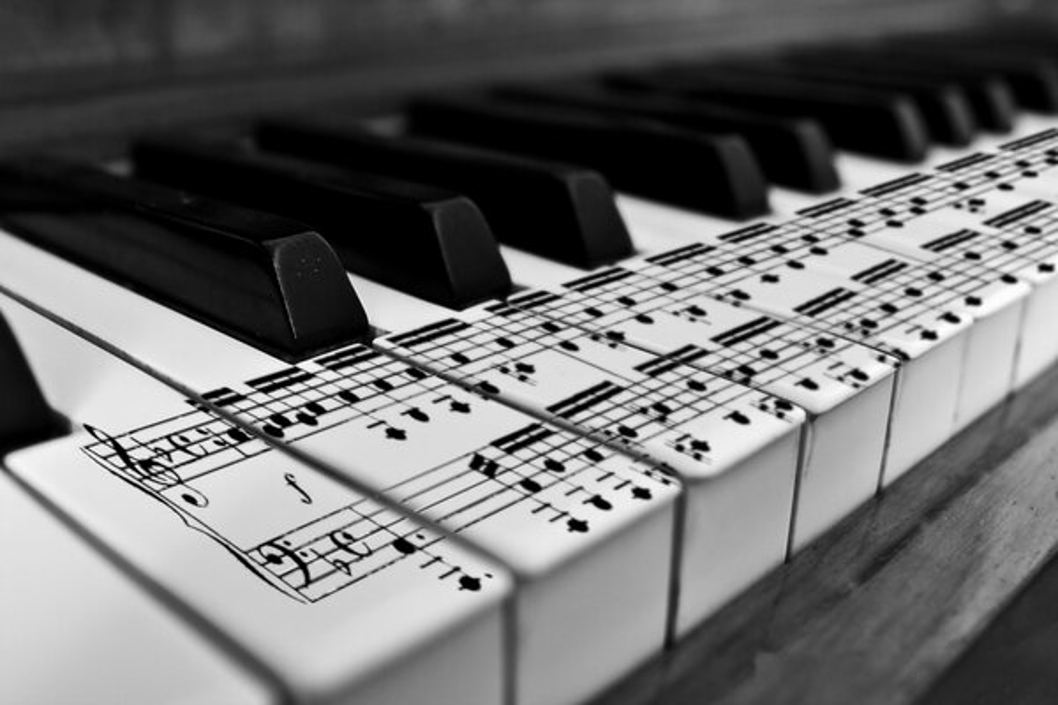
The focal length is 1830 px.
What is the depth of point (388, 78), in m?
0.335
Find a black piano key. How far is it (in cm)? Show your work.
Location: (348, 214)
Edge pixels: (136, 143), (510, 281)
Size in pixels = sqrt((510 - 136)^2 + (281 - 143)^2) = 399 px
Physical size: about 5.4 cm
Depth = focal length * physical size / size in pixels = 1830 * 5.4 / 399 = 24.8 cm
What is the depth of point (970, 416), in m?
0.247
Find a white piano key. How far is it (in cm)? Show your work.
Location: (642, 422)
Edge pixels: (462, 312), (787, 524)
Size in pixels = sqrt((787 - 462)^2 + (524 - 312)^2) = 388 px
Physical size: about 4.3 cm
Depth = focal length * physical size / size in pixels = 1830 * 4.3 / 388 = 20.3 cm
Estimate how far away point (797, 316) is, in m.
0.233
